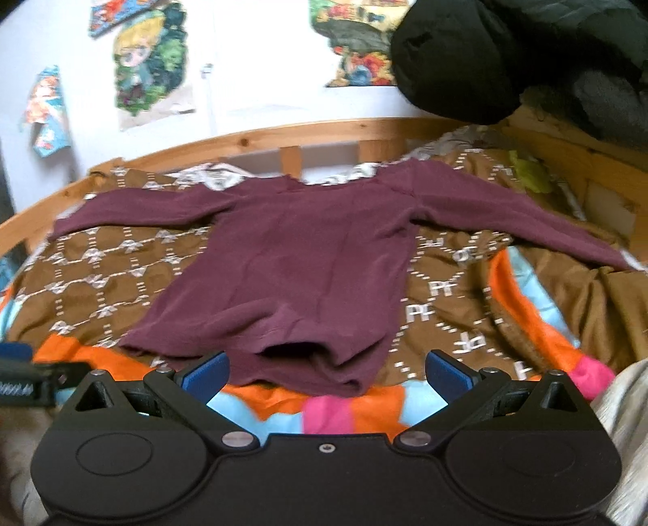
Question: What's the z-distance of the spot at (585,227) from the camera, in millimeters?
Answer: About 322 mm

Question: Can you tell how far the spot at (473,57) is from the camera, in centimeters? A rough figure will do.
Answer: About 34 cm

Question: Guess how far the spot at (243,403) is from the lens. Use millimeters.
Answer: About 234 mm

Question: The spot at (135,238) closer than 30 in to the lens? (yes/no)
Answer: Yes

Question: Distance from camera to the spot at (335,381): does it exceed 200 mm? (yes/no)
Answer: Yes

